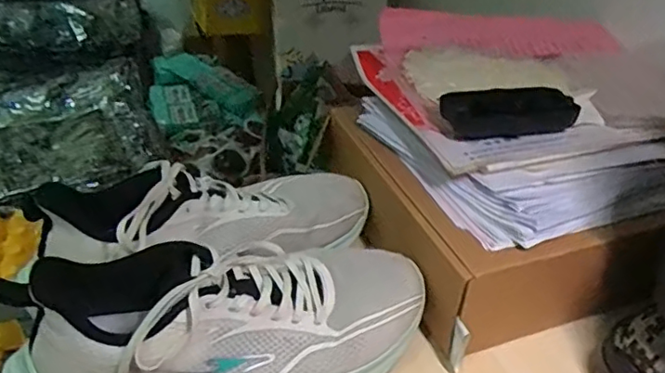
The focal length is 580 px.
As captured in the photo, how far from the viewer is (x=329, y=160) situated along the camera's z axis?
0.574 metres

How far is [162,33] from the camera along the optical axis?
5.458 ft

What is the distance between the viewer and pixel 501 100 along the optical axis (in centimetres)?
48.8

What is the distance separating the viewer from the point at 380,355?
0.401 metres

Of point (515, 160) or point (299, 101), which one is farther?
point (299, 101)

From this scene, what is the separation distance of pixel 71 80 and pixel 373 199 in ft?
3.889

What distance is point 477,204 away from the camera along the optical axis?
0.441 m

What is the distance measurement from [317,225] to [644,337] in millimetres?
249

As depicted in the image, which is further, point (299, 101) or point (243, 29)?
point (243, 29)

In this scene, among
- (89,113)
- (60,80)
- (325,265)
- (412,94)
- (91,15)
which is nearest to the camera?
(325,265)

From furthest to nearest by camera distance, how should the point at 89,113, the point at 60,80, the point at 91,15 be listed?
the point at 91,15 > the point at 60,80 > the point at 89,113

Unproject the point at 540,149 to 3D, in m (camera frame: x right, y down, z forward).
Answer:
(0.170, -0.030, 0.475)

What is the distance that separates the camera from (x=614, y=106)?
20.28 inches

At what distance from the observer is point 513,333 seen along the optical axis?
454mm

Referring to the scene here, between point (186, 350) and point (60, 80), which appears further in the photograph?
point (60, 80)

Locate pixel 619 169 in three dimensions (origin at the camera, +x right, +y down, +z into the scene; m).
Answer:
(0.234, -0.014, 0.472)

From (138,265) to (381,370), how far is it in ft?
0.594

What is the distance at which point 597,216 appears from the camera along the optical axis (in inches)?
17.43

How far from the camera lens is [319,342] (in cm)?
39.3

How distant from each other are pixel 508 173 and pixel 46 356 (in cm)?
34.0

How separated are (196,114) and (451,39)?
911mm

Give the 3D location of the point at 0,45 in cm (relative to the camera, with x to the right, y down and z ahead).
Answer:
(-85.9, -36.4, 149.9)

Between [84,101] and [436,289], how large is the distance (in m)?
1.133
